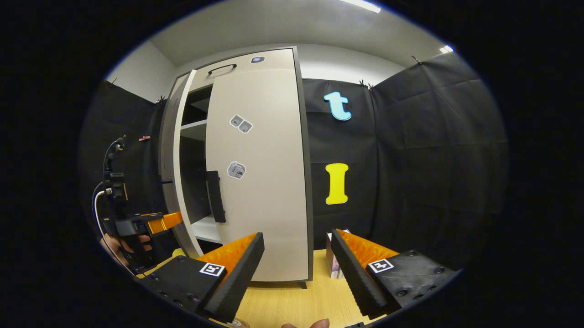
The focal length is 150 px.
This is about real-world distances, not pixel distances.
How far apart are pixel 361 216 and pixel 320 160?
601mm

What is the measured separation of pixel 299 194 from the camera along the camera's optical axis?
1.168 feet

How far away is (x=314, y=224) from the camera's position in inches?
37.57

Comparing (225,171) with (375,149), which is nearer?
(225,171)

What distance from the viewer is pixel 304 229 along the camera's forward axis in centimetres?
35.9

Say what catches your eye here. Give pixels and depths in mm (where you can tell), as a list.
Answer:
- small box [332,262]: 472 mm
- black cloth wall [424,159]
- pale wooden worktop [292,303]

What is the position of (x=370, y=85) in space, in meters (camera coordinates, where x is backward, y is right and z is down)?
(-1.082, 0.763, -0.915)

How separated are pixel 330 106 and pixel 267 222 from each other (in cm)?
98.6

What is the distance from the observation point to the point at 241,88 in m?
0.342

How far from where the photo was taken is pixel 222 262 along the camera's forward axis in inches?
3.01

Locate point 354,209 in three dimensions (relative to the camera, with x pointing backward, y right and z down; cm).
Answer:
(-99.4, 46.4, 36.2)

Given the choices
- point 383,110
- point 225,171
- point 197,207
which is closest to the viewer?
point 225,171

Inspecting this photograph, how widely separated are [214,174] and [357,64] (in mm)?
1818

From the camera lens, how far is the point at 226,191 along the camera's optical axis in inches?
13.24

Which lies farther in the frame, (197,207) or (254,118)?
(197,207)

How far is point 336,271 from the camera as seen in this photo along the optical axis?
18.12 inches

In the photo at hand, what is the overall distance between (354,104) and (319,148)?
55.0 centimetres

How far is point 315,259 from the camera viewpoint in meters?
0.649
